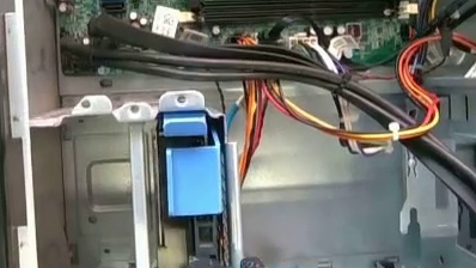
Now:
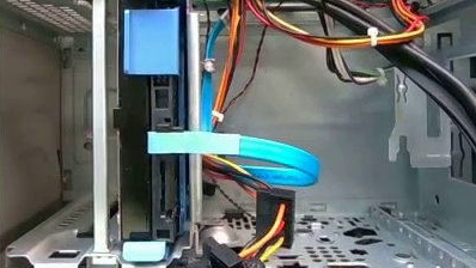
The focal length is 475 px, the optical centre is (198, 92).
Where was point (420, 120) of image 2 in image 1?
[429, 192]
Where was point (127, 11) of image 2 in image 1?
[169, 150]
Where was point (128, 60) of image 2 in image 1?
[173, 203]
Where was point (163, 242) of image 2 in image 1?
out of view
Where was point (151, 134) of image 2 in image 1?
out of view
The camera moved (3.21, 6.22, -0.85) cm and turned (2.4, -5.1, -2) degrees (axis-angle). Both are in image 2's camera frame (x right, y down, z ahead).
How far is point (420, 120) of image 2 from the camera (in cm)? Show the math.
Match in image 1: (429, 192)
Lens distortion: small
Corrected for the turn = (429, 192) rotated by (-2.4, 5.1, 2) degrees = (482, 228)
Shift in y = 228 − 120 = 108 px
Pixels from centre = 228 − 92 = 136 px
Depth = (focal length × move down − pixels from centre × move ahead) / shift = (475 × 6.22 − 136 × (-0.85)) / 108 = (2954.5 − (-115.6)) / 108 = 3070.1 / 108 = 28.4 cm
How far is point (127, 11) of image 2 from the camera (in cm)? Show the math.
Match in image 1: (169, 150)
Lens distortion: small
Corrected for the turn = (169, 150) rotated by (-2.4, 5.1, 2) degrees = (209, 170)
Shift in y = 170 − 11 = 159 px
Pixels from centre = 170 − 92 = 78 px
Depth = (focal length × move down − pixels from centre × move ahead) / shift = (475 × 6.22 − 78 × (-0.85)) / 159 = (2954.5 − (-66.3)) / 159 = 3020.8 / 159 = 19.0 cm
